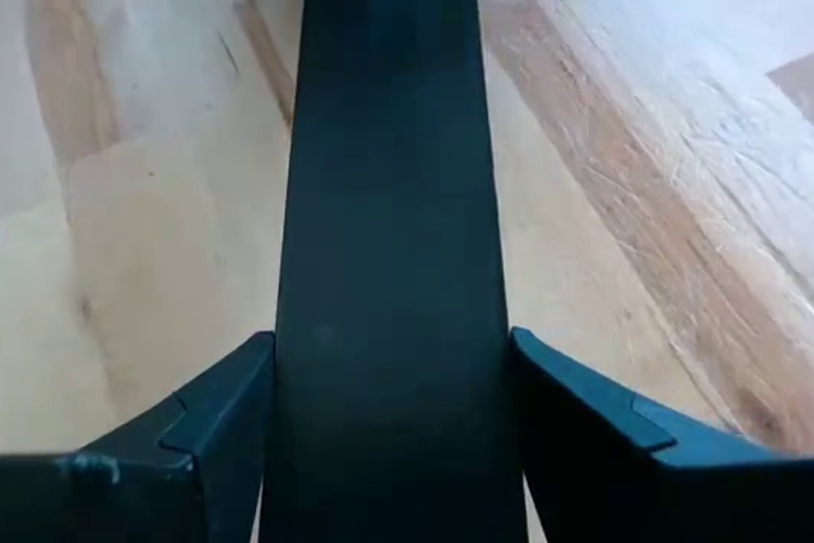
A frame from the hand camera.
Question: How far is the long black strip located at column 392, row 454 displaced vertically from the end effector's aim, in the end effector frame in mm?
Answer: Down by 6 millimeters

